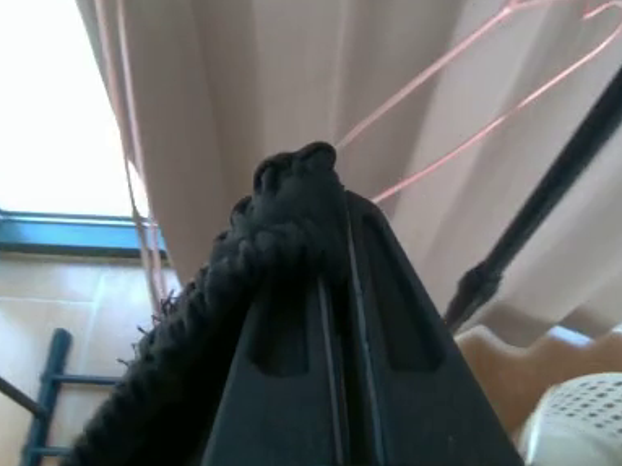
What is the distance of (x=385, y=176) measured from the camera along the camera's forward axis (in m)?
0.714

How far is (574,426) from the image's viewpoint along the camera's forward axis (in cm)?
120.1

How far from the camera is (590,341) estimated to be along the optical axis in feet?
4.299

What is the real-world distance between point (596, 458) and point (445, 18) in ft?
3.564

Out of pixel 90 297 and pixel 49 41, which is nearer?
pixel 49 41

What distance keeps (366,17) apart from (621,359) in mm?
1172

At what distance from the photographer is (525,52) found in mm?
510

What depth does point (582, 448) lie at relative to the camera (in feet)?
3.899

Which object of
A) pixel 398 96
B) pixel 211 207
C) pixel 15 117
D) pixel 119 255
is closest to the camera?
pixel 398 96

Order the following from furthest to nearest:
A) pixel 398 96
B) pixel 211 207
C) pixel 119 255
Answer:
pixel 119 255 > pixel 211 207 > pixel 398 96

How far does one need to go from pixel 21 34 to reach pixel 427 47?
718 mm

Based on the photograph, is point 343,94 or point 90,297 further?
point 90,297

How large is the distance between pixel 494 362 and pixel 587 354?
233 mm

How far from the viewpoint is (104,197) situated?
1.323m

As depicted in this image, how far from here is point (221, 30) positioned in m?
0.509

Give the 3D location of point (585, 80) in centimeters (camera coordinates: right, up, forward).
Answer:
(27.5, 15.3, 53.7)

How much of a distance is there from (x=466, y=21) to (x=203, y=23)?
0.808ft

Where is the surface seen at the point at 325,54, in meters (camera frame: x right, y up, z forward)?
(0.014, 0.182, 0.537)

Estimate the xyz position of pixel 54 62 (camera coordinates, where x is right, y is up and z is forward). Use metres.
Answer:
(-0.462, 0.307, 0.922)

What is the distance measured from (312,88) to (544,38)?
0.233 m

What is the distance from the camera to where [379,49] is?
20.67 inches

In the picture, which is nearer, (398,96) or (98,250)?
(398,96)

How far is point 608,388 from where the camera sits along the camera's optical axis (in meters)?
1.062
